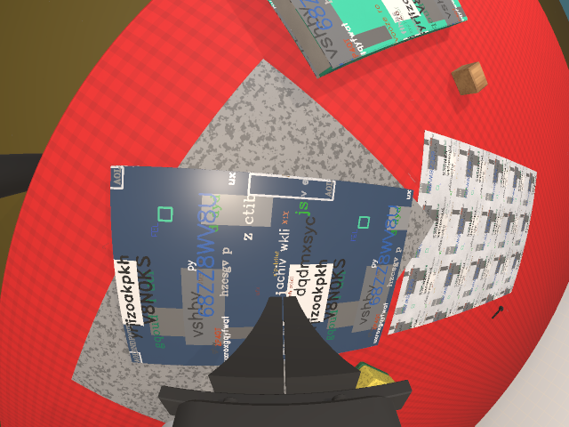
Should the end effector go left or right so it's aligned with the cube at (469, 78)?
right
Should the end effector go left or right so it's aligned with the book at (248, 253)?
left
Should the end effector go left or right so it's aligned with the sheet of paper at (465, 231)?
right
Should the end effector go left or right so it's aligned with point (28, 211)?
left
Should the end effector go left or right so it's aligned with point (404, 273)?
right
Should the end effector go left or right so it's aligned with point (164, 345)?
left
